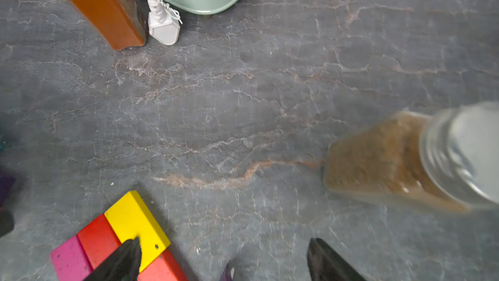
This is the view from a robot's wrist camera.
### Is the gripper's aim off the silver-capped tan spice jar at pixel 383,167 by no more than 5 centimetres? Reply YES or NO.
NO

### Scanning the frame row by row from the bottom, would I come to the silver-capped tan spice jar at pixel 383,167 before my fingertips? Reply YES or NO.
NO

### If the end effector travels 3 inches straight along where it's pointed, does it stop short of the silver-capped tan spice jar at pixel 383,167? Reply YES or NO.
NO

